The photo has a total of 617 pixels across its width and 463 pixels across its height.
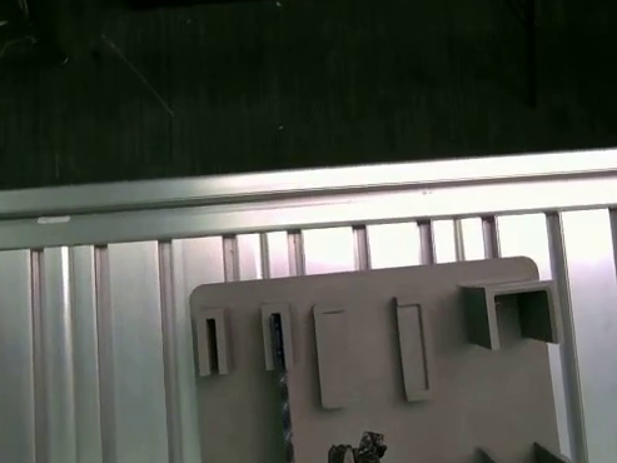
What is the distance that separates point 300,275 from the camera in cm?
29.2

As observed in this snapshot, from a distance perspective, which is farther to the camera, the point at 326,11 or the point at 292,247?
the point at 326,11

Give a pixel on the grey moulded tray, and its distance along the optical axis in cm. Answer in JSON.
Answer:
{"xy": [447, 434], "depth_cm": 28.4}

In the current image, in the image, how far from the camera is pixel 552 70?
1.127 metres

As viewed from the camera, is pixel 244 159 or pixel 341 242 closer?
pixel 341 242

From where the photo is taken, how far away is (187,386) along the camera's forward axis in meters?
0.292

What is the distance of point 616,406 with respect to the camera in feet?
0.956

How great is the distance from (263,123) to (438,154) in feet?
1.310

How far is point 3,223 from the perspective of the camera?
30.2 cm

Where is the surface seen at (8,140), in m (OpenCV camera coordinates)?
(-0.689, -0.208, 1.127)

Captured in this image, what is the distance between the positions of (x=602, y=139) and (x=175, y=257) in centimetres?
111.8

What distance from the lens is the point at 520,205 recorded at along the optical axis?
302 mm

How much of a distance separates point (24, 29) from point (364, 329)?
1.229 meters

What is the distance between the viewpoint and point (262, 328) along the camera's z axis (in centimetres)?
28.9

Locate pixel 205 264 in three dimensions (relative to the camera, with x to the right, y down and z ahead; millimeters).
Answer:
(-62, 20, 299)

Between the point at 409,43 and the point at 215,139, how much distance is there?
499 mm

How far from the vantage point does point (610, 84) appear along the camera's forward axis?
1.121 meters

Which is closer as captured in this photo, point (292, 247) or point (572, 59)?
point (292, 247)
